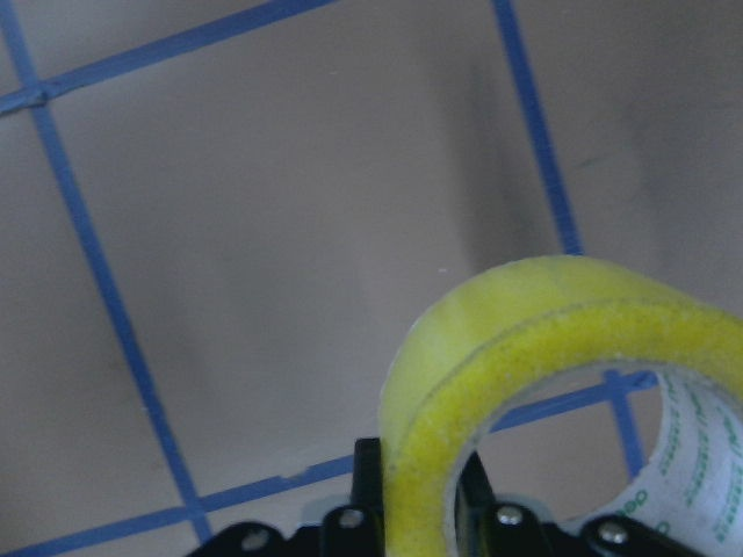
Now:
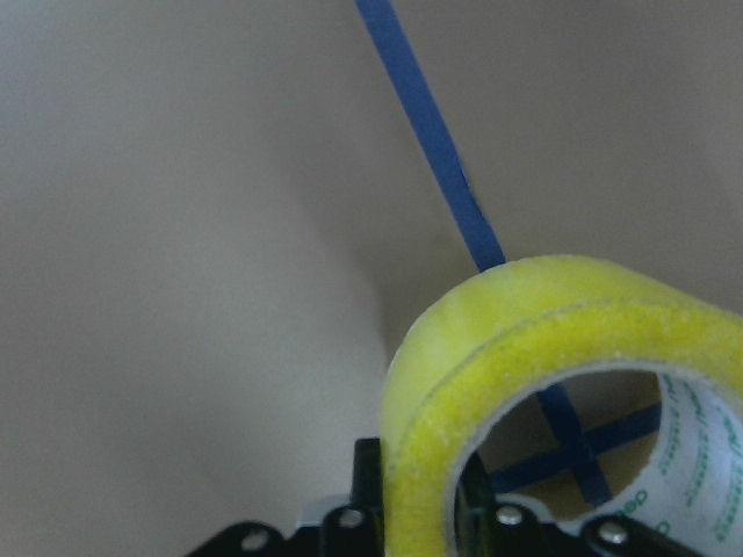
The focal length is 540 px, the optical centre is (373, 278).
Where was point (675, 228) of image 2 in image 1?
[289, 372]
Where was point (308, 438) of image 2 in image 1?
[59, 471]
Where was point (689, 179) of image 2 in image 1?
[298, 344]
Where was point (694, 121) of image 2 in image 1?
[302, 312]
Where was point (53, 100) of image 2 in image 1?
out of view
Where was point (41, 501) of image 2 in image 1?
out of view
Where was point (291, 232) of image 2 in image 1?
[60, 341]
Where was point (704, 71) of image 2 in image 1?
[307, 285]
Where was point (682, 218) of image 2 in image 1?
[293, 367]
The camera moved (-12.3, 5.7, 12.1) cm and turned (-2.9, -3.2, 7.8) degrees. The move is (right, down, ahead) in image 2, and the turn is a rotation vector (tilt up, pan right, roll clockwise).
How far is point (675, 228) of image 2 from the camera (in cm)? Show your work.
In image 1: (289, 372)
Lens distortion: small
With the camera's turn undone = (289, 372) rotated by (2.9, 3.2, -7.8) degrees = (332, 352)
Shift in x = 332 − 675 = -343 px
Pixels from centre = 332 − 373 = -41 px
Depth = (focal length × move right − pixels from centre × move ahead) / shift = (540 × (-12.3) − (-41) × 12.1) / (-343) = (-6642 − (-496.1)) / (-343) = -6145.9 / (-343) = 17.9 cm
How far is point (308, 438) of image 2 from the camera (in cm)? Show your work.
In image 1: (59, 471)
Lens distortion: small
With the camera's turn undone = (59, 471) rotated by (2.9, 3.2, -7.8) degrees = (129, 472)
Shift in x = 129 − 308 = -179 px
Pixels from centre = 129 − 373 = -244 px
Depth = (focal length × move right − pixels from centre × move ahead) / shift = (540 × (-12.3) − (-244) × 12.1) / (-179) = (-6642 − (-2952.4)) / (-179) = -3689.6 / (-179) = 20.6 cm
